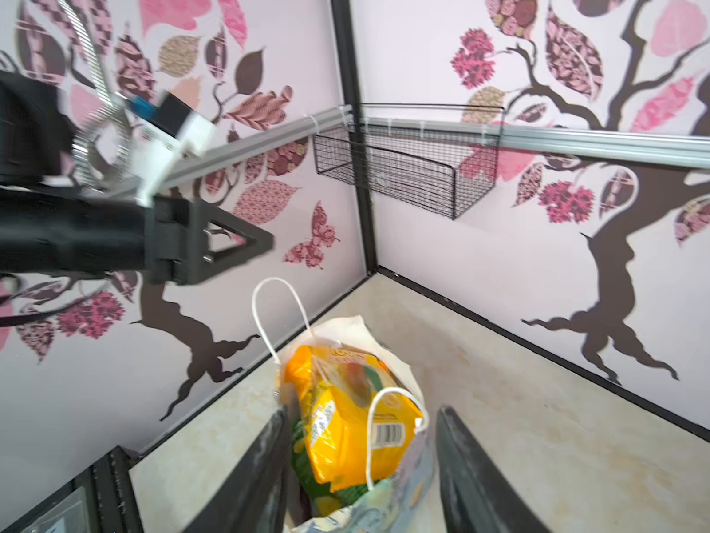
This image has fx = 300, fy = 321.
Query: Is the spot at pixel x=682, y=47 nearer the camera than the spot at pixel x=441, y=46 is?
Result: Yes.
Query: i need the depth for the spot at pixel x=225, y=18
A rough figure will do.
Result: 50 cm.
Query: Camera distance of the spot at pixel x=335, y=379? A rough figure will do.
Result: 35 cm.
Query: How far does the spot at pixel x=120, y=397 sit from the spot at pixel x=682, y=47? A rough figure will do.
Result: 101 cm.
